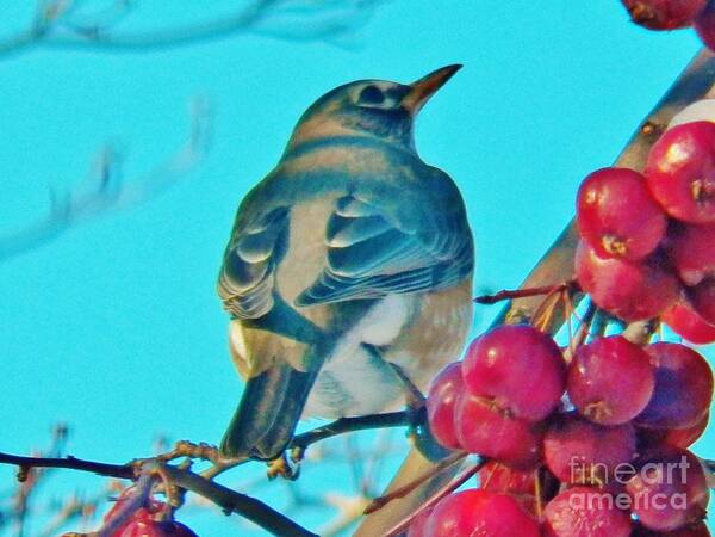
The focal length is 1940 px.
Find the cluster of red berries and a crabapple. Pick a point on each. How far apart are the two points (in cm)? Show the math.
Cluster of red berries: pixel (573, 438), depth ≈ 39.5 cm
Crabapple: pixel (516, 370), depth ≈ 39.4 cm
Offset across the image ≈ 1.8 cm
Depth offset = 39.5 − 39.4 = 0.1 cm
Distance = √(offset across the image² + depth offset²) = √(1.8² + 0.1²) = 1.8 cm
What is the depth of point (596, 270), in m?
0.401
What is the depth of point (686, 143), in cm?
39.7
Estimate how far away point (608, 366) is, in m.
0.393
